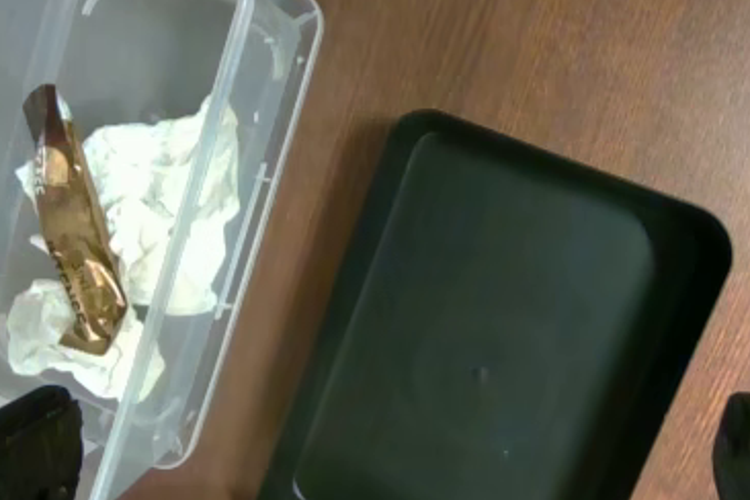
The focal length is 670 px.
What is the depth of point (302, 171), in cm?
41.7
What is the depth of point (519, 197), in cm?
38.3
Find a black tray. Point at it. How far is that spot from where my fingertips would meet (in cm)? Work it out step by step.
Where the fingertips would meet: pixel (392, 425), depth ~ 9.5 cm
Black tray: pixel (529, 281), depth ~ 38.4 cm
Forward = object depth - fingertip depth = 38.4 - 9.5 = 28.9 cm
Right of the fingertips ~ 7.9 cm
Down from the fingertips ~ 2.3 cm
Distance = sqrt(forward**2 + right**2 + down**2) = sqrt(28.9**2 + 7.9**2 + 2.3**2) = 30.0 cm
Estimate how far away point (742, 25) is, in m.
0.36
